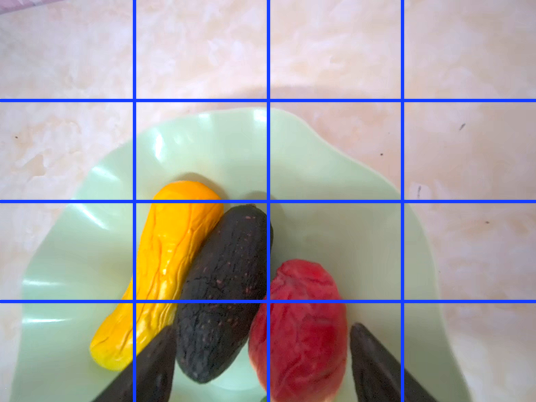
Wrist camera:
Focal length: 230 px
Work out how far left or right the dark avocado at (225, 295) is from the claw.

left 1.7 cm

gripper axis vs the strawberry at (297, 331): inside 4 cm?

yes

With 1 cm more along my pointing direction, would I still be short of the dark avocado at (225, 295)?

yes

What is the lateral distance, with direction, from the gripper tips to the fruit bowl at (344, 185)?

right 3.9 cm

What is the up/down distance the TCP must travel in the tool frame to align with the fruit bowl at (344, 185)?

up 4.8 cm

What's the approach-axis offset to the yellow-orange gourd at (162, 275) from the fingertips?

about 4.2 cm

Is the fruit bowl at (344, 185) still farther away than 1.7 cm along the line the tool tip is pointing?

yes

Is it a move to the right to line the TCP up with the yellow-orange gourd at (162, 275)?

no

